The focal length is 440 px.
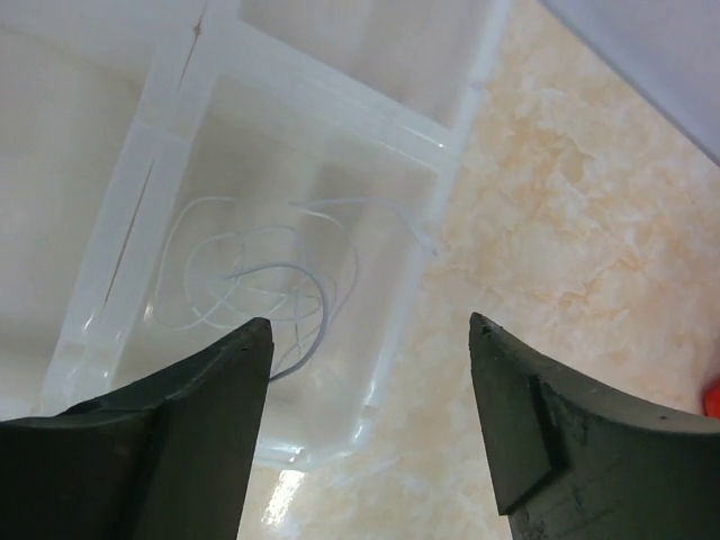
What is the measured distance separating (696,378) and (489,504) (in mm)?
248

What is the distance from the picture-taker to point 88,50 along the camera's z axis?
0.617ft

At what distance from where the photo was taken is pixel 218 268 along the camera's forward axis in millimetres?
244

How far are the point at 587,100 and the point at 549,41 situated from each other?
5.4cm

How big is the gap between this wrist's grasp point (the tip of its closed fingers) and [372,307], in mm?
60

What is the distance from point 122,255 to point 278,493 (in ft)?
0.618

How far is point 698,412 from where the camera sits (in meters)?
0.422

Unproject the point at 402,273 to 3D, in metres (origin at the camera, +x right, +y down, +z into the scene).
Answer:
(0.017, 0.001, 0.202)

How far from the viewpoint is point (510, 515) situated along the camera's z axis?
0.345 ft

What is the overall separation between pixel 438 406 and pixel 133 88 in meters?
0.268

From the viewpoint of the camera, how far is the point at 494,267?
0.315 meters

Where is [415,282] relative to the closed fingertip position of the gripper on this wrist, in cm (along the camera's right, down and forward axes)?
(2.2, -1.4, 5.4)

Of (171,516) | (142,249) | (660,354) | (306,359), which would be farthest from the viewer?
(660,354)

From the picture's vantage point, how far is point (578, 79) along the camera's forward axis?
325mm

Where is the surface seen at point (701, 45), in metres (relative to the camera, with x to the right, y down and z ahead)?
(0.233, -0.157, 0.303)

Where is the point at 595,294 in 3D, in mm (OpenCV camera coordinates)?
(187, 19, 355)

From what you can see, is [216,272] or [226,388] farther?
[216,272]

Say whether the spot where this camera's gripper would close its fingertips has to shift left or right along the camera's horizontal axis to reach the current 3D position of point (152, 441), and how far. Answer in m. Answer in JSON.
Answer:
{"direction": "left", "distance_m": 0.035}

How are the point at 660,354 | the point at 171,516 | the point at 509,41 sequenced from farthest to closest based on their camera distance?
the point at 660,354 > the point at 509,41 > the point at 171,516

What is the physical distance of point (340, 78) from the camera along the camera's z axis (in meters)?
0.180

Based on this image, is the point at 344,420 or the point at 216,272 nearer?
the point at 344,420

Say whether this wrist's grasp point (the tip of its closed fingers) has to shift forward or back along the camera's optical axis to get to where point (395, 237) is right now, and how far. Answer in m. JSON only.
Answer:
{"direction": "forward", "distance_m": 0.058}

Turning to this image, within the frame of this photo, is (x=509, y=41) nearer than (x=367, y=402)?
No

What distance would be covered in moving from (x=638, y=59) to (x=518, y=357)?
0.342m

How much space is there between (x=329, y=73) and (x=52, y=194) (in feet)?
0.482

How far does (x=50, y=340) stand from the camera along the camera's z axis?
0.713ft

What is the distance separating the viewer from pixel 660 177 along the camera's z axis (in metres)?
0.369
